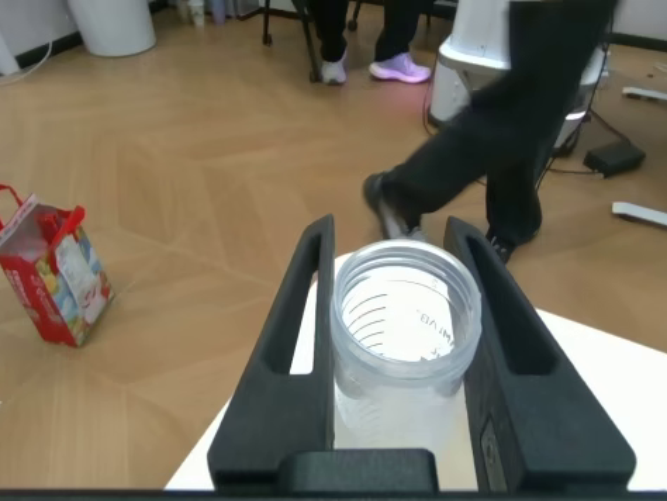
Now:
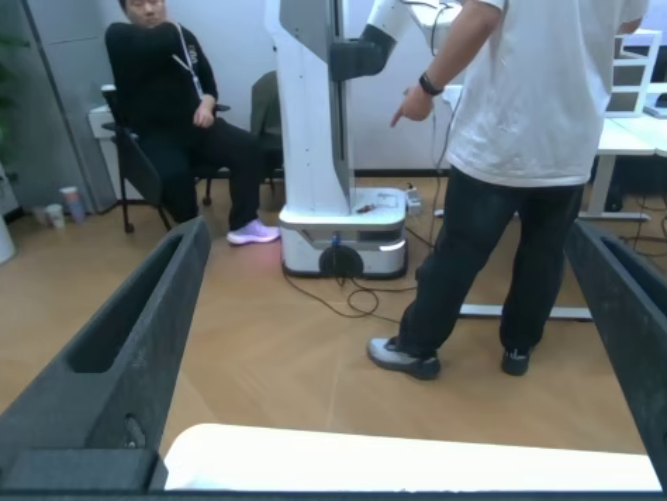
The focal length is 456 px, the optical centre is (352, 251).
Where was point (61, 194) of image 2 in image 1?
out of view
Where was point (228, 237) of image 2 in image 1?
[371, 68]
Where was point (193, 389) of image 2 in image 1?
[310, 215]
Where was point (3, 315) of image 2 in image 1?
[138, 104]
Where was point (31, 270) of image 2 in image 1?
[168, 65]
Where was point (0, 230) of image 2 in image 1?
[145, 18]
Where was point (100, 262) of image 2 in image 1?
[234, 70]
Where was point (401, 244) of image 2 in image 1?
[579, 115]
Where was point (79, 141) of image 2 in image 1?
out of view
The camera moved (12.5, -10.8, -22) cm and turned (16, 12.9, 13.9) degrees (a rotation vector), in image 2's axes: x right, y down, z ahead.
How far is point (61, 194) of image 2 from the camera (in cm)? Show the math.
Match in image 1: out of view, so can't triangulate
Estimated depth: about 274.3 cm
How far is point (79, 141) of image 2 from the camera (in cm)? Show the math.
Match in image 1: out of view, so can't triangulate
Estimated depth: about 271.7 cm
